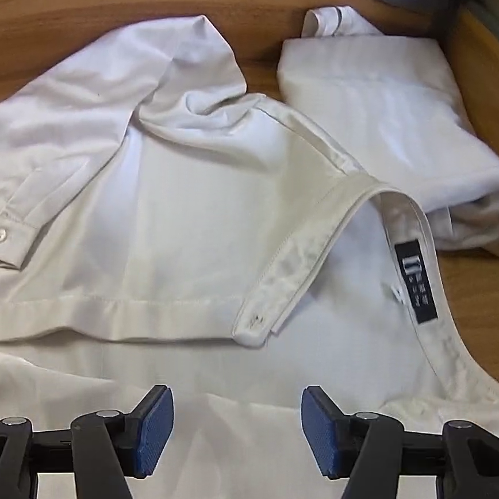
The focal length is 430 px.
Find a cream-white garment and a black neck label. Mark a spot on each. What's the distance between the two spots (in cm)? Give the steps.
Cream-white garment: pixel (385, 95), depth: about 32.7 cm
Black neck label: pixel (410, 261), depth: about 27.3 cm
Difference in the image plane: about 15.1 cm
Depth difference = 32.7 - 27.3 = 5.4 cm
Distance = sqrt(difference in the image plane^2 + depth difference^2) = sqrt(15.1^2 + 5.4^2) = 16.0 cm
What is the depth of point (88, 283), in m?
0.26
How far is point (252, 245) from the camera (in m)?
0.28
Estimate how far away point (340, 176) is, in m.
0.28
